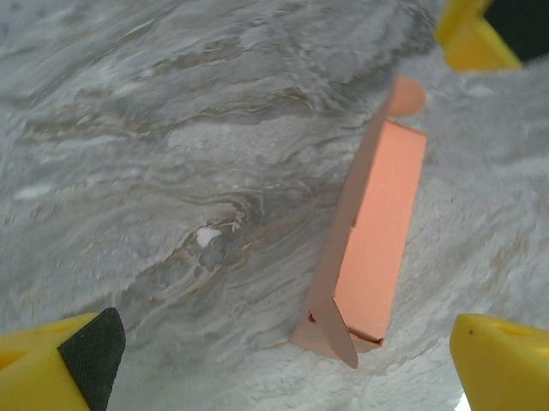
From the lens, pixel column 366, row 197 is about 199mm away.
Depth-wise, of pixel column 238, row 396 and pixel column 238, row 194, the nearer is pixel column 238, row 396.
From the viewpoint of this photo, pixel column 15, row 47 is 427mm away.
Pixel column 79, row 341 is at a depth of 76mm.
The vector from pixel column 15, row 47 to pixel column 366, row 197 has a length of 492mm.
The estimated depth of pixel column 27, row 229 from the camera is 305mm.
From pixel column 27, row 229 to pixel column 51, row 313 it is 88mm.
